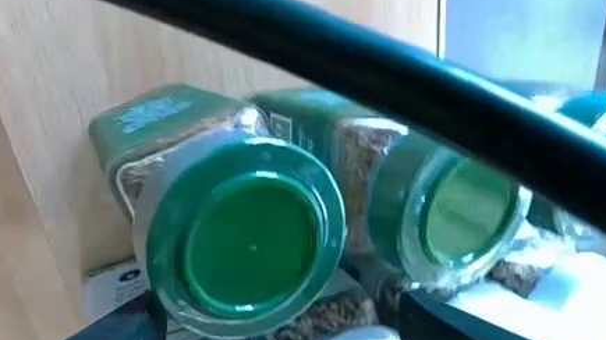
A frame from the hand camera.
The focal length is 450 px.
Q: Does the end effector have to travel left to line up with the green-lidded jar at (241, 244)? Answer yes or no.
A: Yes.
